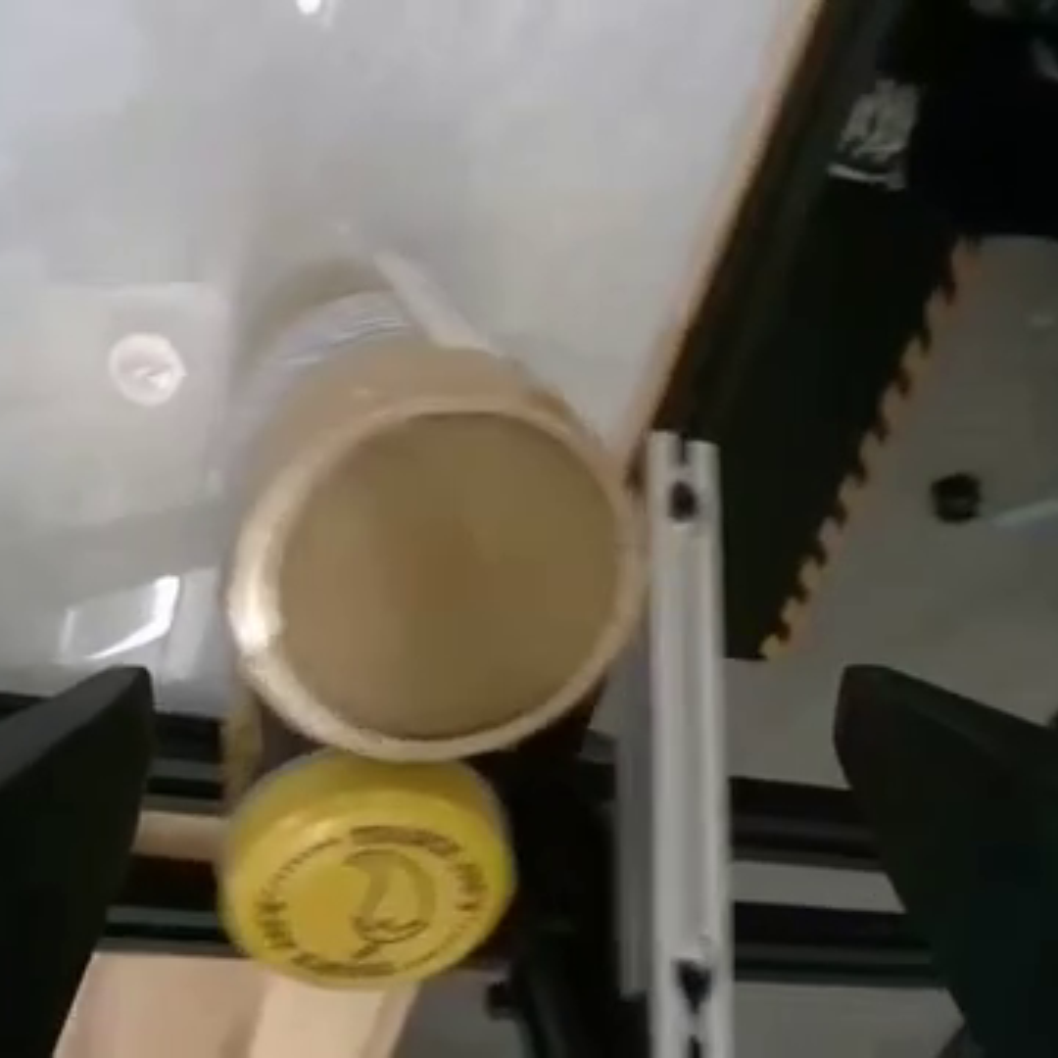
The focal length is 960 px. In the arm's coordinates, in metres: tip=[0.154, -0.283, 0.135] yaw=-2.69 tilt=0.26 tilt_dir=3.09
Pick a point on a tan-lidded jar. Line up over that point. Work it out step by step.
Tan-lidded jar: pixel (421, 574)
Spot straight below the gripper: (446, 596)
Error right in the image: about -0.004 m
Error up in the image: about 0.003 m
Image right, in the arm's axes = (cos(yaw), sin(yaw)) = (cos(-2.69), sin(-2.69)) = (-0.900, -0.436)
Image up, in the arm's axes = (-sin(yaw), cos(yaw)) = (0.436, -0.900)
Move = error right * image right + error up * image up = -0.004 * (-0.900, -0.436) + 0.003 * (0.436, -0.900) = (0.005, -0.001) m
New position = tip + move = (0.154, -0.283) + (0.005, -0.001) = (0.159, -0.284) m
Length of the move = sqrt(0.005^2 + (-0.001)^2) = 0.005 m
Lined up to begin with (within 0.02 m)? 0.005 < 0.02, so yes
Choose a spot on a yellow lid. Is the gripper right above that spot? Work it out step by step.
Yellow lid: pixel (368, 865)
Spot straight below the gripper: (446, 596)
Error right in the image: about -0.013 m
Error up in the image: about -0.049 m
Image right, in the arm's axes = (cos(yaw), sin(yaw)) = (cos(-2.69), sin(-2.69)) = (-0.900, -0.436)
Image up, in the arm's axes = (-sin(yaw), cos(yaw)) = (0.436, -0.900)
Move = error right * image right + error up * image up = -0.013 * (-0.900, -0.436) + (-0.049) * (0.436, -0.900) = (-0.010, 0.050) m
New position = tip + move = (0.154, -0.283) + (-0.010, 0.050) = (0.144, -0.233) m
Length of the move = sqrt((-0.010)^2 + 0.050^2) = 0.051 m
Lined up (within 0.02 m)? 0.051 >= 0.02, so no
